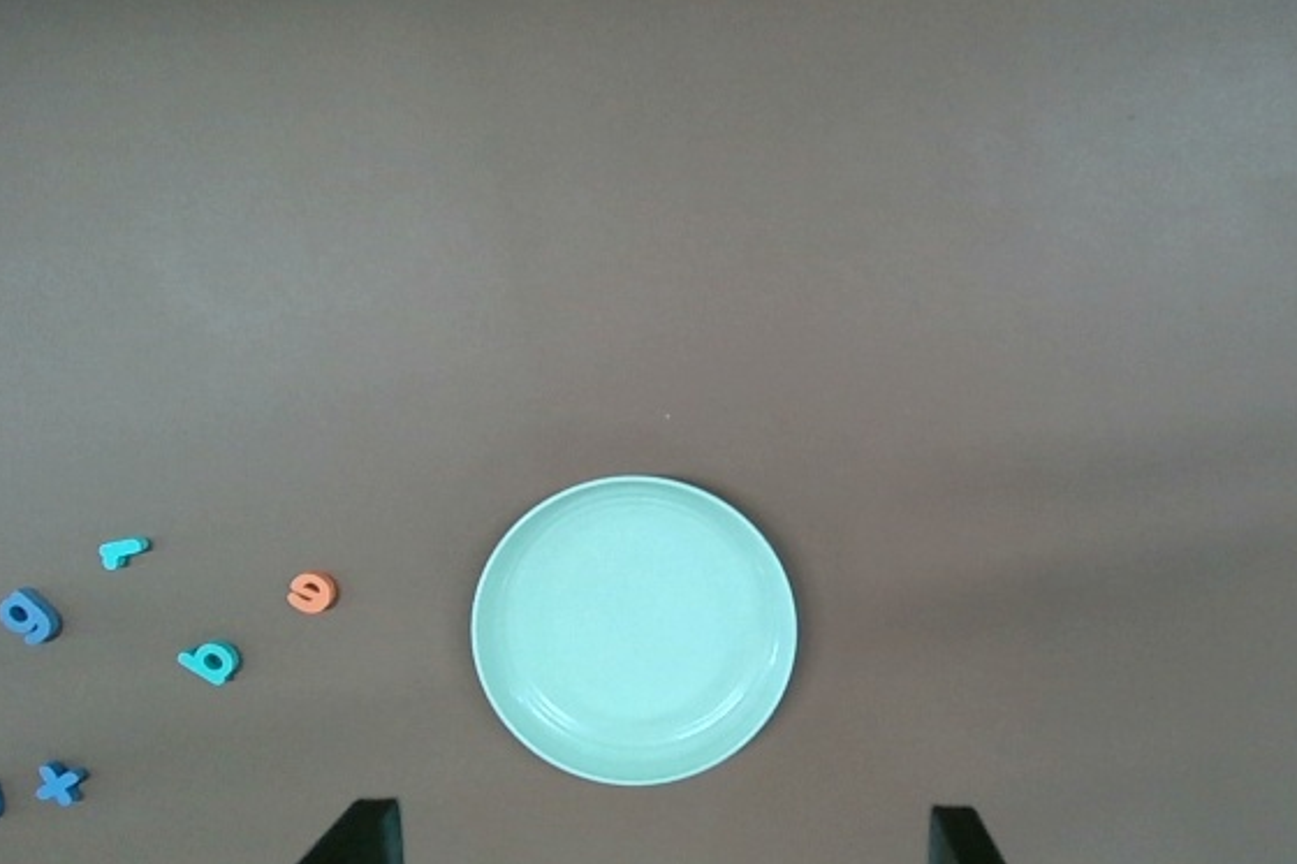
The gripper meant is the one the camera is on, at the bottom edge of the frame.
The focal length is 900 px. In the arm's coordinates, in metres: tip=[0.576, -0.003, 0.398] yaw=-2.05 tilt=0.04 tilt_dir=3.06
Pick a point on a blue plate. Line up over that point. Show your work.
Blue plate: at (631, 624)
Spot straight below the gripper: (698, 501)
Error right in the image ≈ -0.045 m
Error up in the image ≈ -0.081 m
Image right, in the arm's axes = (cos(yaw), sin(yaw)) = (cos(-2.05), sin(-2.05)) = (-0.461, -0.887)
Image up, in the arm's axes = (-sin(yaw), cos(yaw)) = (0.887, -0.461)
Move = error right × image right + error up × image up = -0.045 × (-0.461, -0.887) + (-0.081) × (0.887, -0.461) = (-0.051, 0.077) m
Target = tip + move = (0.576, -0.003) + (-0.051, 0.077) = (0.525, 0.074) m
Length of the move = √((-0.051)² + 0.077²) = 0.092 m
Lined up already (within 0.02 m)? 0.092 ≥ 0.02, so no
